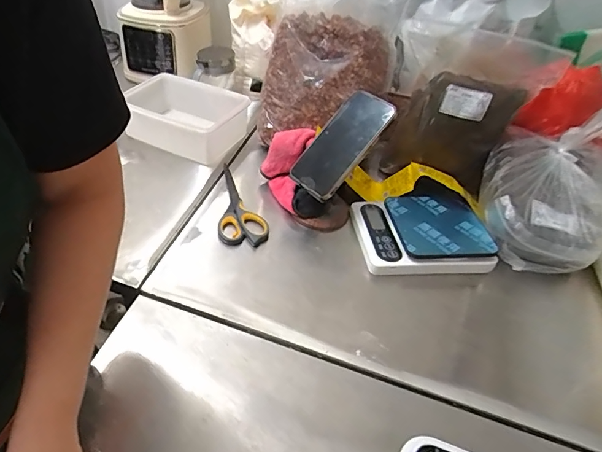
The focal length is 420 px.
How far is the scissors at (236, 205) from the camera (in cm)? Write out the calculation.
Edges: (228, 164), (221, 241)
Real size across the line of sight ≈ 12.2 cm
Size in pixels = sqrt((228 - 221)^2 + (241 - 164)^2) = 77 px
Distance from the camera = focal length * real size / size in pixels = 420 * 12.2 / 77 = 66.5 cm
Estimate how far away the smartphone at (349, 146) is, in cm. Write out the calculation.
Edges: (380, 97), (305, 190)
Real size across the line of sight ≈ 17.2 cm
Size in pixels = sqrt((380 - 305)^2 + (190 - 97)^2) = 119 px
Distance from the camera = focal length * real size / size in pixels = 420 * 17.2 / 119 = 60.7 cm
